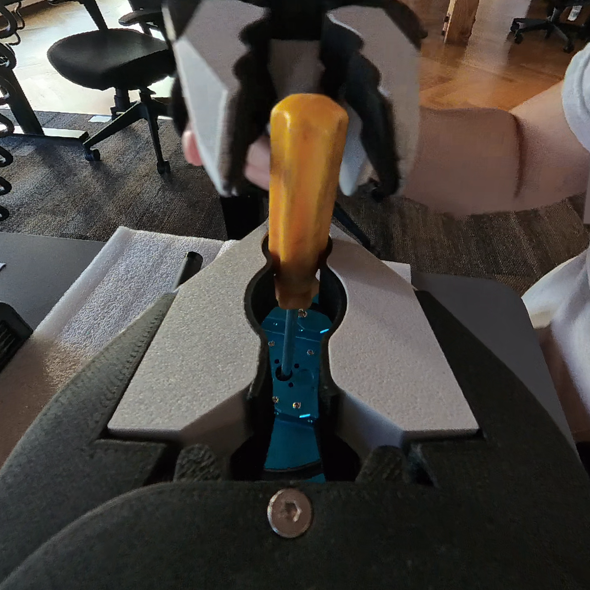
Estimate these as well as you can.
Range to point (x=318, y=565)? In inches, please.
1.9 in
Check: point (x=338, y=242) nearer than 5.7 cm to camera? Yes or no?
No
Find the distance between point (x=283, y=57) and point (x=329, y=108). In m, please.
0.104 m
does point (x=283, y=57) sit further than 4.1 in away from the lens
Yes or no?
Yes
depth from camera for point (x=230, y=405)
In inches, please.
2.8 in
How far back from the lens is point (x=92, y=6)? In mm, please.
1552 mm
